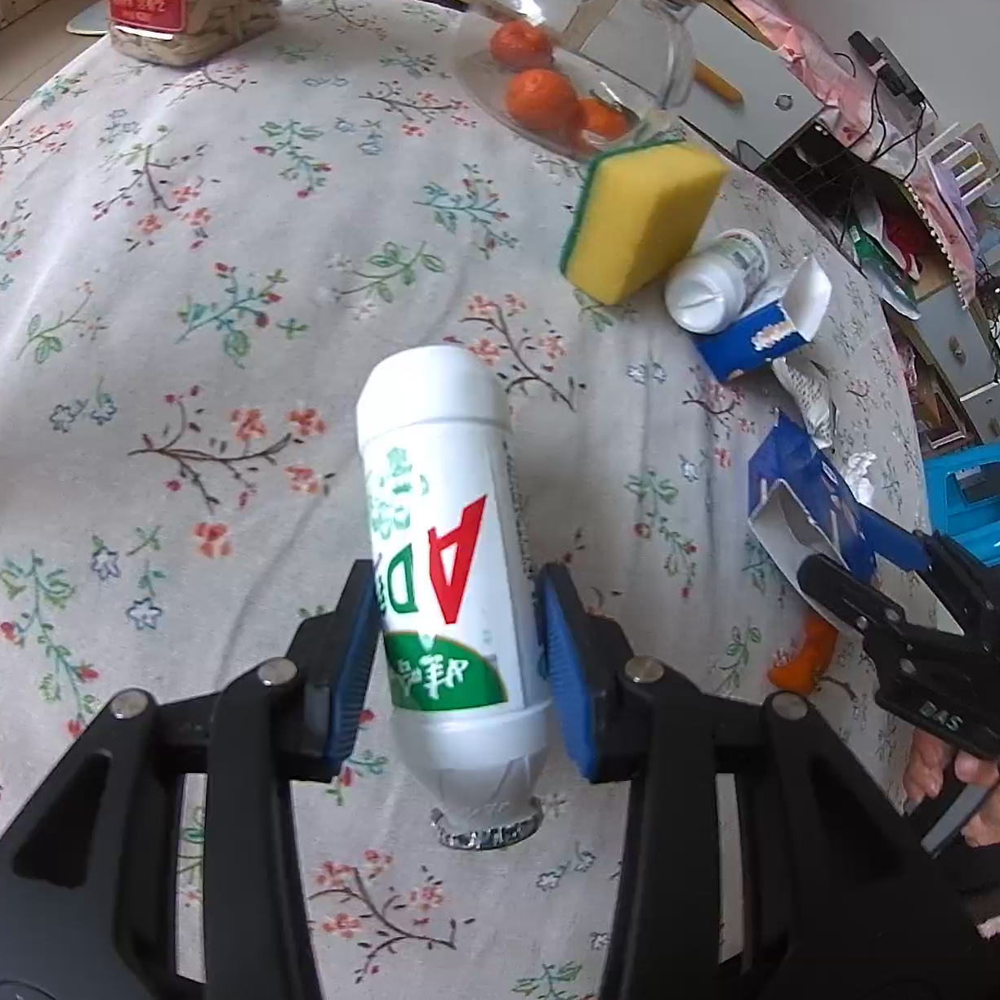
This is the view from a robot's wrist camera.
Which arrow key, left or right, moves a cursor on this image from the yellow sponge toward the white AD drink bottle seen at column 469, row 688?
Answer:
Left
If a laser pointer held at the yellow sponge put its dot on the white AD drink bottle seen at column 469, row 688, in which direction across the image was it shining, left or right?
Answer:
Left
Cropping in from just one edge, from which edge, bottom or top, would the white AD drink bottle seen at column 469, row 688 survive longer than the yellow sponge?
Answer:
Top
